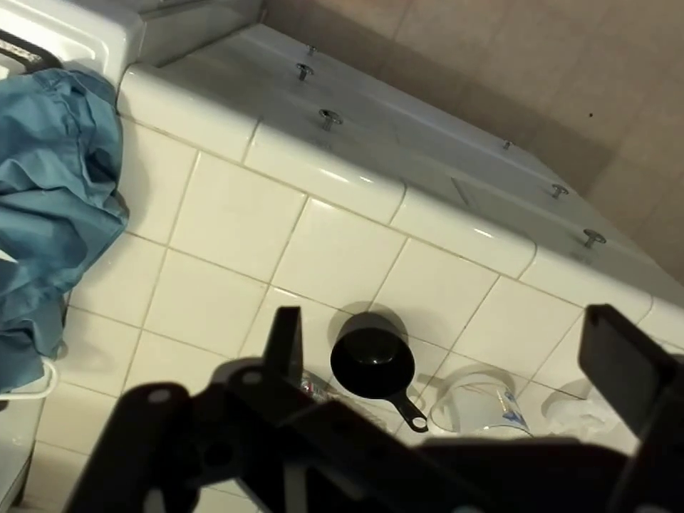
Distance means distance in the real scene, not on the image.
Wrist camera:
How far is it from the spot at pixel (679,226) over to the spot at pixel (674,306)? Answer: ~51.6 in
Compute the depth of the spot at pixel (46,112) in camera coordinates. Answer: ~18.5 in
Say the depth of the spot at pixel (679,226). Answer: ~65.8 in
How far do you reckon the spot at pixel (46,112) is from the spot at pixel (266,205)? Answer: ~8.3 in
